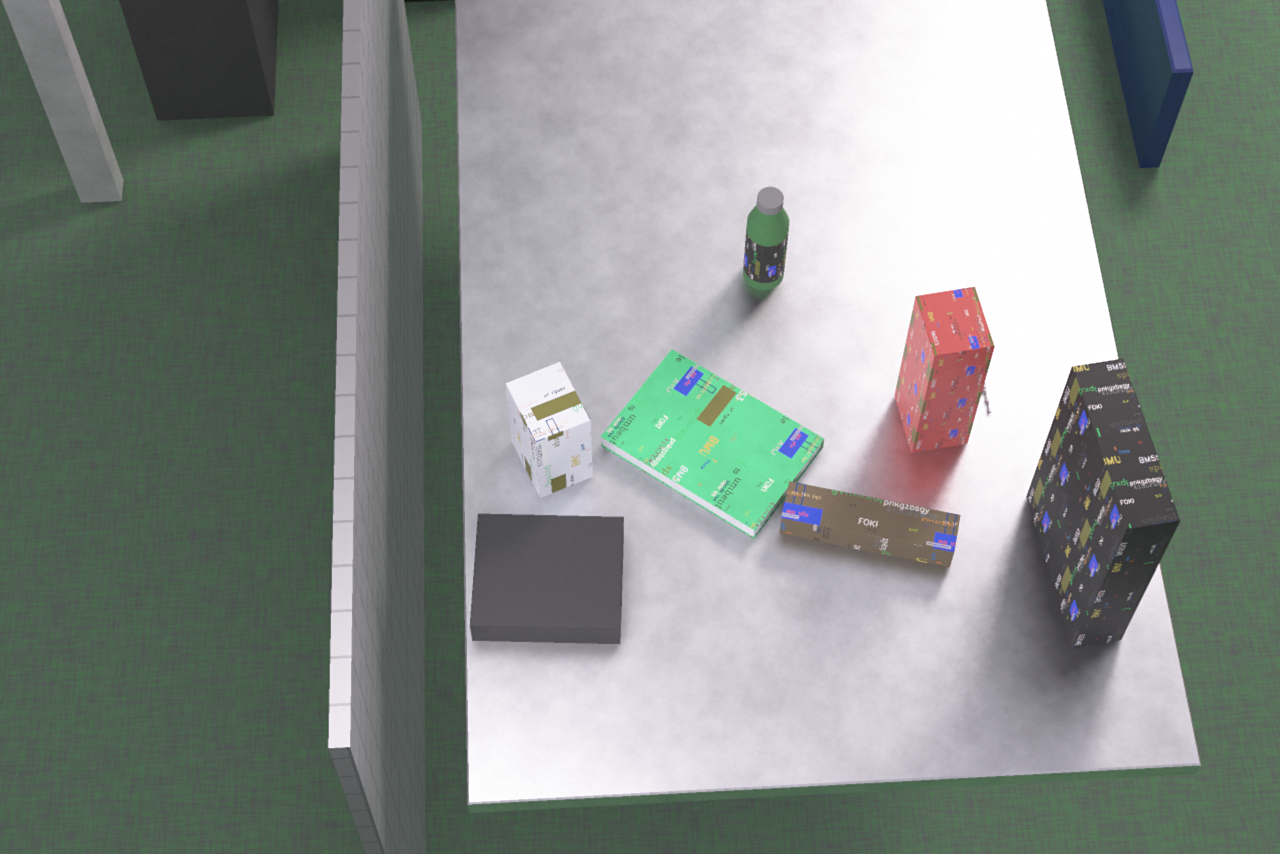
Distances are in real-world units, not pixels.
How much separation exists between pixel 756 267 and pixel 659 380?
7.11 inches

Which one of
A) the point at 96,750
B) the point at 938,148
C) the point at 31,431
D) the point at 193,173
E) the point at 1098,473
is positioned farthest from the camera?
the point at 193,173

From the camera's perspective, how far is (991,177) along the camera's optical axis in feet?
8.225

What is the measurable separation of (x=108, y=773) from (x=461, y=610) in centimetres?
52.1

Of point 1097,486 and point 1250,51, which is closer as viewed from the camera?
point 1097,486

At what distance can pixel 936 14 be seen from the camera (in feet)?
8.649

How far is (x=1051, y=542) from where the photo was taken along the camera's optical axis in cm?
221.4

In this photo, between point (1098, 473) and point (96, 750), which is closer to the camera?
point (1098, 473)

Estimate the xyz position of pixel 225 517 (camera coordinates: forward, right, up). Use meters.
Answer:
(2.954, -0.594, -0.130)

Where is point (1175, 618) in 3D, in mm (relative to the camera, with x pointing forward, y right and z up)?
(2877, 747, -267)

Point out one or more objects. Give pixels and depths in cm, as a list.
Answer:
- box (943, 368): 216.2 cm

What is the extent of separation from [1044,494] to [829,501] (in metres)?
0.230

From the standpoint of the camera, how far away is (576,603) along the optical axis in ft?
7.145

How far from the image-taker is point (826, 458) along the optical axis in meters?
2.311

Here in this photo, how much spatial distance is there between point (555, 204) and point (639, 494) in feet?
1.342

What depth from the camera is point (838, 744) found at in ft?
7.024

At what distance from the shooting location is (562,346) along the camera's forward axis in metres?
2.385

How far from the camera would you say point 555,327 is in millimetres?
2398
